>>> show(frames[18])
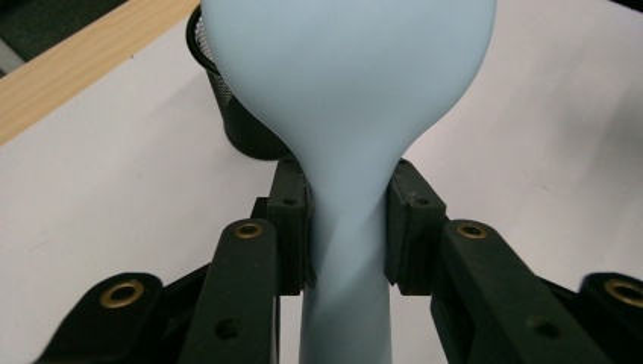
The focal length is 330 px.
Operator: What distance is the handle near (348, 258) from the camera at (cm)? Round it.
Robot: About 9 centimetres.
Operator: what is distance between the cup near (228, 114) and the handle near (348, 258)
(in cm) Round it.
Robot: About 18 centimetres.
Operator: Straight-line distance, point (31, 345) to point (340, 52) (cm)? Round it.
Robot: About 27 centimetres.
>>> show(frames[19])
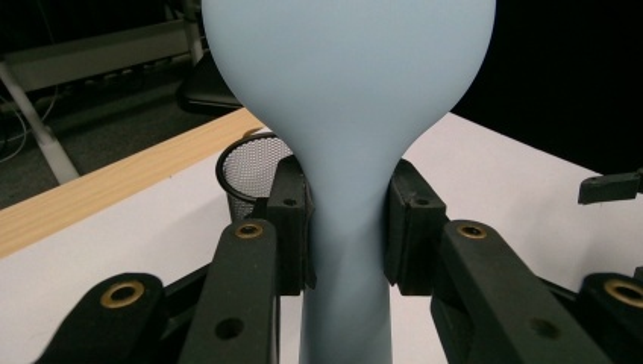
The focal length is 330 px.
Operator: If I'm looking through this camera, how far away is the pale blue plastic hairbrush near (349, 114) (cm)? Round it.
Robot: About 8 centimetres.
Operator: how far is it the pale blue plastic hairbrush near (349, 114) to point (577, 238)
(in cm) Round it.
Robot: About 39 centimetres.
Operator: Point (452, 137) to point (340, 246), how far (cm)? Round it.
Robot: About 45 centimetres.
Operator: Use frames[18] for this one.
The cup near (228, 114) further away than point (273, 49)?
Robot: Yes.
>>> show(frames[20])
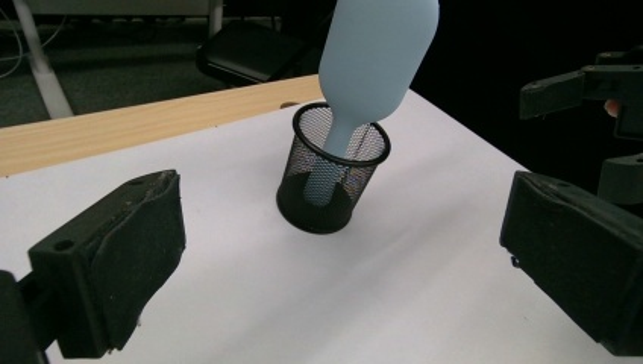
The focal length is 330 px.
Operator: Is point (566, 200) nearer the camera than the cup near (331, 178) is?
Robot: Yes.
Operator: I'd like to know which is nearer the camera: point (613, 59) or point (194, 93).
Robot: Point (613, 59).
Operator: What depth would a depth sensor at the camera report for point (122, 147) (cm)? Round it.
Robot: About 37 centimetres.
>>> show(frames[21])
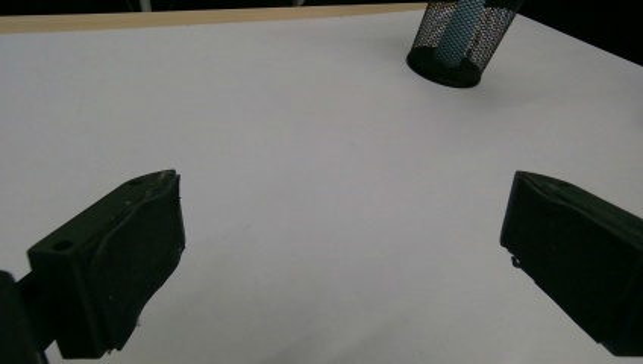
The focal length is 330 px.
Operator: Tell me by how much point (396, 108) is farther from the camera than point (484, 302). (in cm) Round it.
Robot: About 12 centimetres.
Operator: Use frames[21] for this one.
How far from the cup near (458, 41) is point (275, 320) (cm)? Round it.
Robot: About 30 centimetres.
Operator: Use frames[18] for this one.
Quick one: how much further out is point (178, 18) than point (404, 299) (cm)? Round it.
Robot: About 14 centimetres.
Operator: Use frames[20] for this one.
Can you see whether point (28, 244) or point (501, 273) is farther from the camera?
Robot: Point (501, 273).
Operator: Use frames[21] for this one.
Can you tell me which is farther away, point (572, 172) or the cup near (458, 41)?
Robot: The cup near (458, 41).
